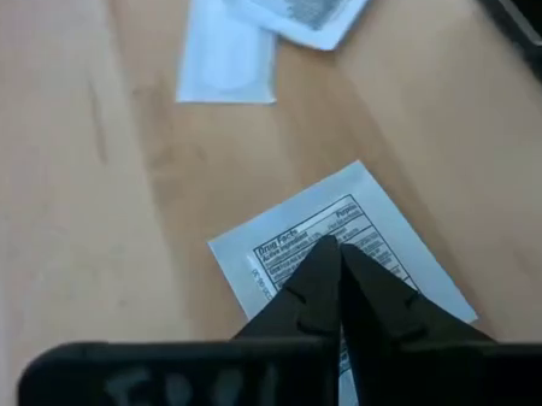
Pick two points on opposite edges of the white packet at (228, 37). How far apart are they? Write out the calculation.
Physical size ≈ 3.0 cm
Edge pixels: (187, 37), (275, 37)
Size in the image = 275 - 187 = 88 px
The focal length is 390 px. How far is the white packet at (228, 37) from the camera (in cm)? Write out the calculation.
Depth = focal length * physical size / size in the image = 390 * 3.0 / 88 = 13.3 cm
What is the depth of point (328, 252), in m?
0.099
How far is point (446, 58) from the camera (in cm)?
13.3
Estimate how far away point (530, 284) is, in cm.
10.6
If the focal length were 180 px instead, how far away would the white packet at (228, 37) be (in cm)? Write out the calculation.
Depth = focal length * physical size / size in the image = 180 * 3.0 / 88 = 6.1 cm
